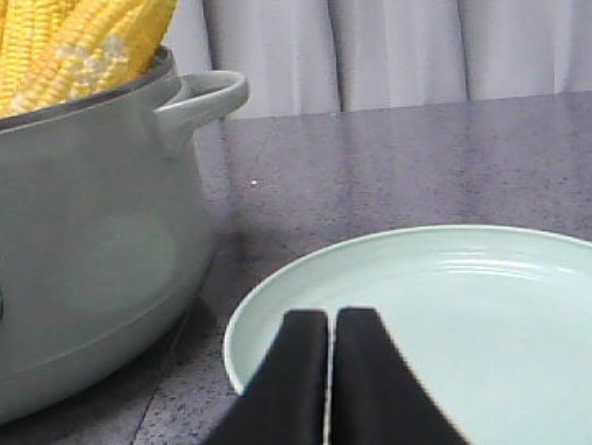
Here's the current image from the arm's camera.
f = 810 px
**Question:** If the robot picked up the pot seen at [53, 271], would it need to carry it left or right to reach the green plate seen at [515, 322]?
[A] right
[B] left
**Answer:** [A]

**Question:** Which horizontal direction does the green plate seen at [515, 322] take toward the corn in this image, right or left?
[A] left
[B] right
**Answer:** [A]

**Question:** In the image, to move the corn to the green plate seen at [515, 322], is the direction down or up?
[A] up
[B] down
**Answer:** [B]

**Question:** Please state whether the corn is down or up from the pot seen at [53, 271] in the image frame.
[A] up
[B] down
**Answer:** [A]

